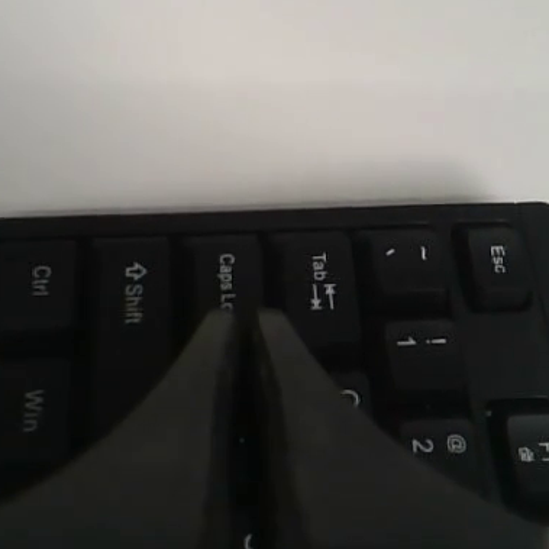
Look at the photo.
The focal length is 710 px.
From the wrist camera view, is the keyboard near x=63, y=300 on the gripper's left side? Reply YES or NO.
YES
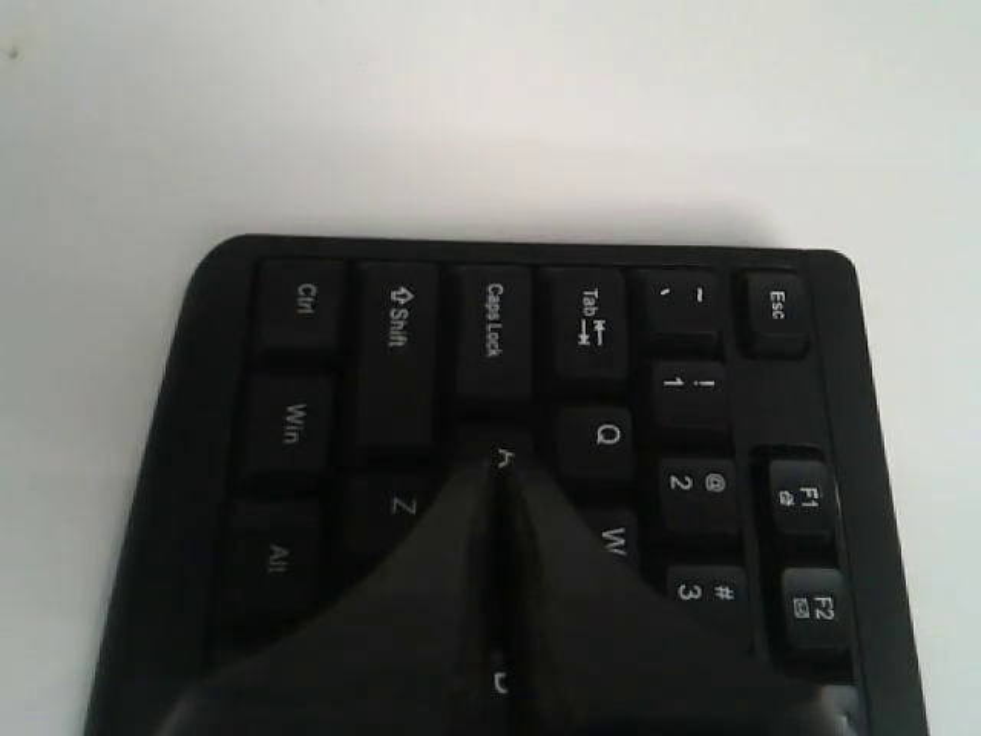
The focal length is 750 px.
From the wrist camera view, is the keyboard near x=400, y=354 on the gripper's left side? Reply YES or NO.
YES
